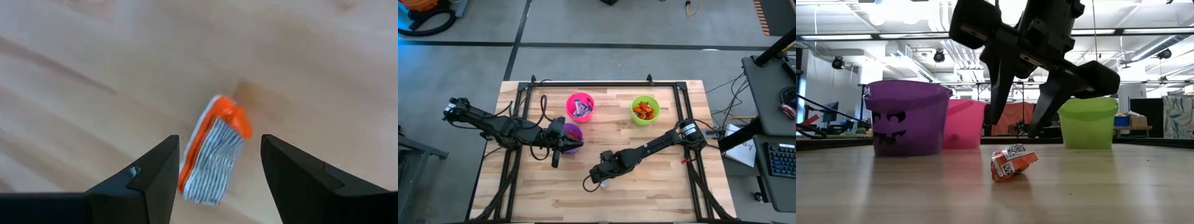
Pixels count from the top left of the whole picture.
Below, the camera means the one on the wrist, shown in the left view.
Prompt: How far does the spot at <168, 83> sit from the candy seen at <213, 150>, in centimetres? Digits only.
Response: 5.4

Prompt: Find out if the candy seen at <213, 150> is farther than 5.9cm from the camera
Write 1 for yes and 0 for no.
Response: 1

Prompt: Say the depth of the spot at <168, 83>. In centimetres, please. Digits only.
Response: 15.3

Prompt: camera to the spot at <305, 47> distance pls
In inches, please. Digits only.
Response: 4.6

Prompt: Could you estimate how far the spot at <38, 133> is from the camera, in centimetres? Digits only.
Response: 21.5

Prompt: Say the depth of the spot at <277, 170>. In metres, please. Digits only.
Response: 0.088

